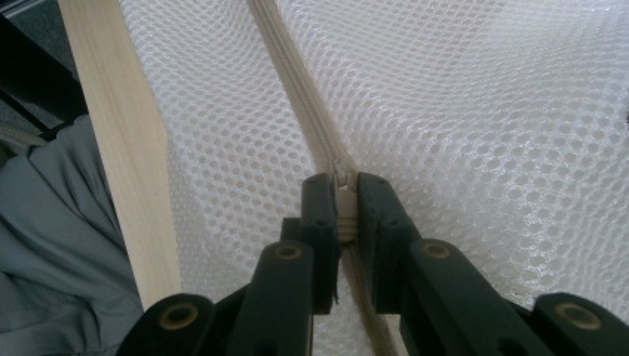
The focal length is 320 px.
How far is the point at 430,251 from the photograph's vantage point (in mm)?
67

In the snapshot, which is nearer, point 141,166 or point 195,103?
point 195,103

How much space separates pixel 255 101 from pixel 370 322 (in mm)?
82

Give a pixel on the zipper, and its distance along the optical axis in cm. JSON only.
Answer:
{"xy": [297, 89], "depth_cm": 11.7}

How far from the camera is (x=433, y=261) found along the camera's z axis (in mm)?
64

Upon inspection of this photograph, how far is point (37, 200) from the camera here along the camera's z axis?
0.232 meters

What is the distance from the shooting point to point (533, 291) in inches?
3.78

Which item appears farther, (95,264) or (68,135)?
(68,135)

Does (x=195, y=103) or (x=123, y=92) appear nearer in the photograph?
(x=195, y=103)

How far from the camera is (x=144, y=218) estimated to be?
6.24 inches

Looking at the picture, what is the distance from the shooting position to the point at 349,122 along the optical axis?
0.109 metres

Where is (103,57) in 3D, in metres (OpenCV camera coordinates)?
(-0.118, -0.067, 0.178)

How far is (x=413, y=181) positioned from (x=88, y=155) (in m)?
0.239

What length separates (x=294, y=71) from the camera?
12.1 centimetres

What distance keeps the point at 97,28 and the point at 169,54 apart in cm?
9.0

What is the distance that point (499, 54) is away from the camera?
14.0 cm

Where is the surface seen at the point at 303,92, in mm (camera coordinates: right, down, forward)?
(-4, -30, 116)

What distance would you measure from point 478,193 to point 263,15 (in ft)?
0.372
